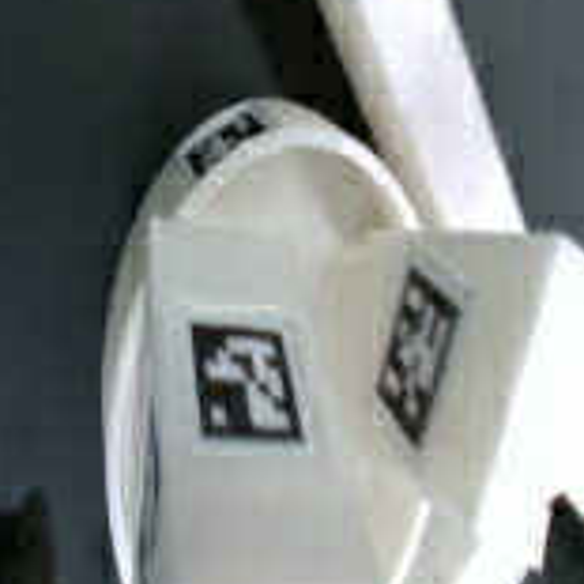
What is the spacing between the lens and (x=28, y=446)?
0.566 ft

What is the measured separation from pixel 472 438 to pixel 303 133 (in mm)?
61

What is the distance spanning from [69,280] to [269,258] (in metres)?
0.065

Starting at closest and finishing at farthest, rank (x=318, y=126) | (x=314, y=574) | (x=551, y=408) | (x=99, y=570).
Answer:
(x=314, y=574)
(x=551, y=408)
(x=318, y=126)
(x=99, y=570)

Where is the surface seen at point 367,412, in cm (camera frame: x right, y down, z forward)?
(1.9, 1.7, 15.3)

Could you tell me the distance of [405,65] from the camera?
0.525 feet

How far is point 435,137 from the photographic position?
0.550ft

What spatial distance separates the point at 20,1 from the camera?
15.1 cm

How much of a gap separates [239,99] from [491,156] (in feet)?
0.244

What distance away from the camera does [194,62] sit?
17.0cm

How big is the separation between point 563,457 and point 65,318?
129 mm

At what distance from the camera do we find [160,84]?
0.550ft

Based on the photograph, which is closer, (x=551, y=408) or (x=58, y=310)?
(x=551, y=408)

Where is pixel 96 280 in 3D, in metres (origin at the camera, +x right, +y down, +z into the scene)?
(-0.057, -0.002, 0.171)

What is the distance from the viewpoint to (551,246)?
0.367 ft

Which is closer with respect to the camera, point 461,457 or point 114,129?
point 461,457

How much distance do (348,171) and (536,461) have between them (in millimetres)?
76

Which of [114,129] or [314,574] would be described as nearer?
[314,574]

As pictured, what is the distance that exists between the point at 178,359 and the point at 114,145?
0.225 ft

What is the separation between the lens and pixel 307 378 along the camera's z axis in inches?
4.72

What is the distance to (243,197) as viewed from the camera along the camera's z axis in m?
0.173

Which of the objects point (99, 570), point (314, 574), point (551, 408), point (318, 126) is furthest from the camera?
point (99, 570)

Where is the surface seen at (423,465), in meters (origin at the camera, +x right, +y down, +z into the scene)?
(0.028, 0.021, 0.131)
